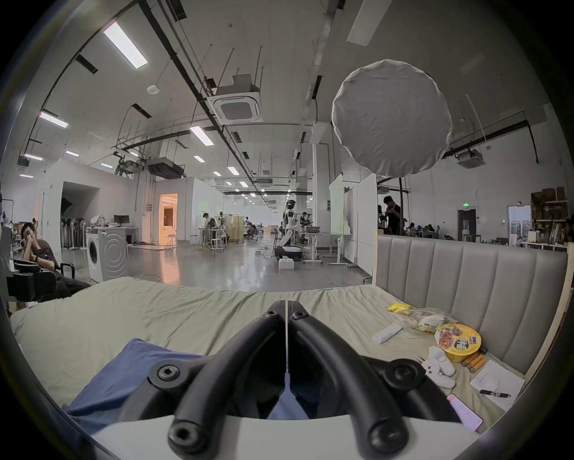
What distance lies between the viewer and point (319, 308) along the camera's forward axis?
78.0 cm

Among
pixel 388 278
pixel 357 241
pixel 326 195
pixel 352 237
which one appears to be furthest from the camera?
pixel 326 195

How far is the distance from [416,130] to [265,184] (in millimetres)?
7120

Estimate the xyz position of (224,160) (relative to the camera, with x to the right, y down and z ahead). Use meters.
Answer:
(-2.912, -3.242, 7.136)

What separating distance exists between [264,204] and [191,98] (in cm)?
507.2

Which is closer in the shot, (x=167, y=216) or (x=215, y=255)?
(x=215, y=255)

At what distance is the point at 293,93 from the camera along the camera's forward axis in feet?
13.391

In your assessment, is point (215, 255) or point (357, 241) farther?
point (215, 255)

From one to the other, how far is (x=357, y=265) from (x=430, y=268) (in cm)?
317.8

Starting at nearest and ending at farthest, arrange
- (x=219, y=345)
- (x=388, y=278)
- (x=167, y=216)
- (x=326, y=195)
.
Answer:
1. (x=219, y=345)
2. (x=388, y=278)
3. (x=326, y=195)
4. (x=167, y=216)

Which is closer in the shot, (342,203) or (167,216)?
(342,203)

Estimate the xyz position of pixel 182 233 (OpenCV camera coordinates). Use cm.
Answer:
(-445.6, 13.6, 635.0)

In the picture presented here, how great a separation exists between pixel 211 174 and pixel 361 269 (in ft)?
24.474

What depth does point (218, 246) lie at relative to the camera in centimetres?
571.2

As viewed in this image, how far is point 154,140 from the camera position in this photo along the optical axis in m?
3.849

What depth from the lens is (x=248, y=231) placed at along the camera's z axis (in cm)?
710.9

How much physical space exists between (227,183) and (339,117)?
737.0 centimetres

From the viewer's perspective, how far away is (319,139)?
14.846ft

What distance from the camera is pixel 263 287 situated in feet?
8.067

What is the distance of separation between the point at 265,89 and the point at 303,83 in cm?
115.5

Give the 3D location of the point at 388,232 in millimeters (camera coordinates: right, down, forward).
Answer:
(2253, 45, 3369)

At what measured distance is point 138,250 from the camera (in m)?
4.464

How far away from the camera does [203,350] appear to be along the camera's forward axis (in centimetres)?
42.0
